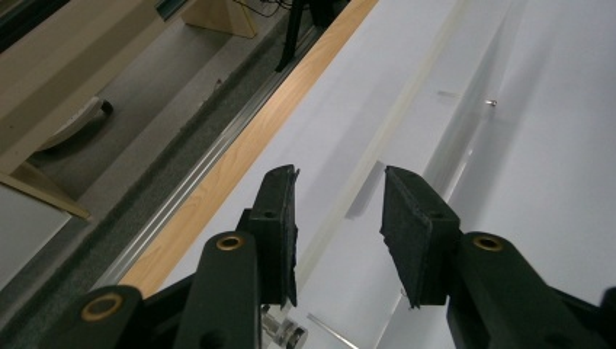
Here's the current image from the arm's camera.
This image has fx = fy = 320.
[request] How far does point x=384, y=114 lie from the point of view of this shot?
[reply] 16.1 inches.
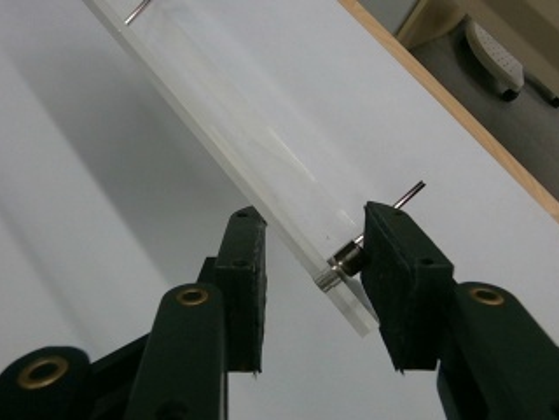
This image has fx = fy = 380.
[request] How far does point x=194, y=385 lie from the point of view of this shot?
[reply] 2.0 inches.
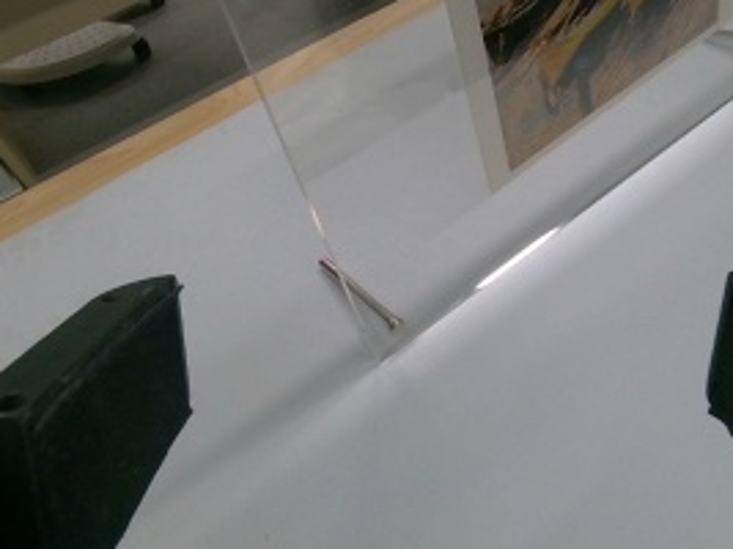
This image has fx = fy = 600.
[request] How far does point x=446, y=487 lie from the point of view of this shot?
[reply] 9.4 inches.
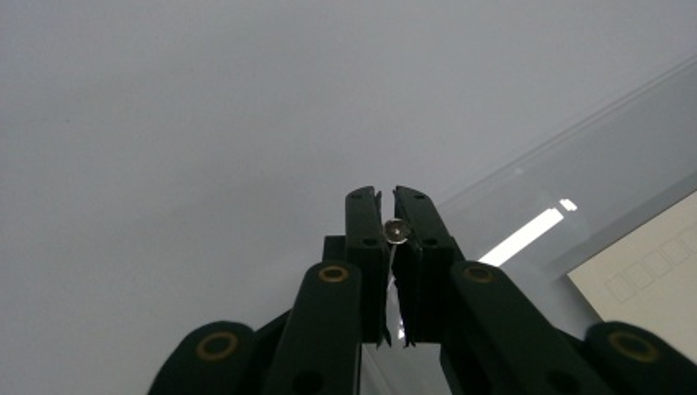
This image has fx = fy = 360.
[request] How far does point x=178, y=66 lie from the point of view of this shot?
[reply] 7.2 inches.
